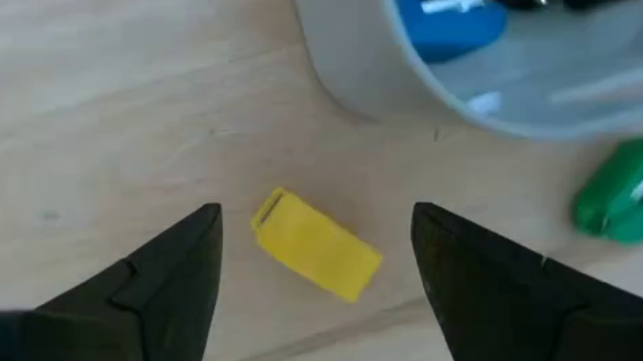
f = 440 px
The gripper won't move. Which way, right or left in this image, does the blue remover at (450, 18) have to travel to get in line with it?
A: left
B: right
=> A
Is it more than 0.4 inches in a straight line from the gripper's fingertips to the small yellow remover at (315, 246)?
A: Yes
B: No
=> A
In this photo, with respect to the blue remover at (450, 18), does the green remover at (639, 187) appear left or right?
A: right
B: left
=> A
Considering only down and up in the image, which one brings the gripper closer to the blue remover at (450, 18)?
A: up
B: down
=> A
If the robot picked up the green remover at (639, 187), which way would it have to carry it in the image to reach the small yellow remover at (315, 246), down or up?
A: down
B: up
=> A
